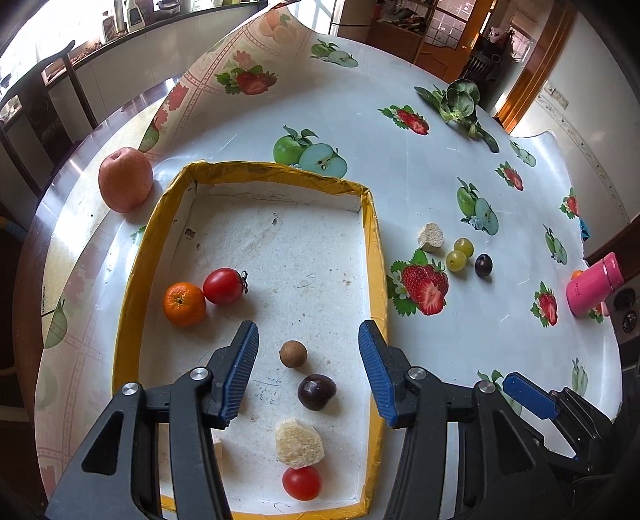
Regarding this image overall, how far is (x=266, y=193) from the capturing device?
0.24m

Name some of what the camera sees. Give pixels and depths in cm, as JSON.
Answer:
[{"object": "fruit-print tablecloth", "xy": [400, 168], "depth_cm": 28.8}, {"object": "red tomato", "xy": [223, 286], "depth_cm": 18.1}, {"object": "dark grape", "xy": [483, 265], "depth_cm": 24.0}, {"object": "pale disc", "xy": [431, 237], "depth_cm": 24.6}, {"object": "tray", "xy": [376, 256], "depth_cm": 20.0}]

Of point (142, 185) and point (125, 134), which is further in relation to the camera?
point (125, 134)

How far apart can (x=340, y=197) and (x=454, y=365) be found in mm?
207

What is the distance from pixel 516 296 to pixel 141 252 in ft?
1.39

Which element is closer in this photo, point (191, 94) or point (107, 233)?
point (107, 233)

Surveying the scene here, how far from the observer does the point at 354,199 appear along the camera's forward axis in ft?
0.80

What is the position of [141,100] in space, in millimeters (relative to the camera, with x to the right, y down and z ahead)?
(-396, -387, 391)

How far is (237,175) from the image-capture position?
222 millimetres

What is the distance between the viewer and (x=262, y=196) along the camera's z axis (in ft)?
0.80

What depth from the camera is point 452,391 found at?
0.223 feet

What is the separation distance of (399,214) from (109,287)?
328mm

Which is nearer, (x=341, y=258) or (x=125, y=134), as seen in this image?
(x=341, y=258)

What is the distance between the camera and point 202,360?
17.5 cm

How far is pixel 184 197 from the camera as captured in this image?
0.21m

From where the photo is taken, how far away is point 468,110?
334 millimetres

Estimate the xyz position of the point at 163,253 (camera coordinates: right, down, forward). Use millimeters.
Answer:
(-126, -8, 189)

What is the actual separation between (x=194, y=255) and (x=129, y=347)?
4.08 inches
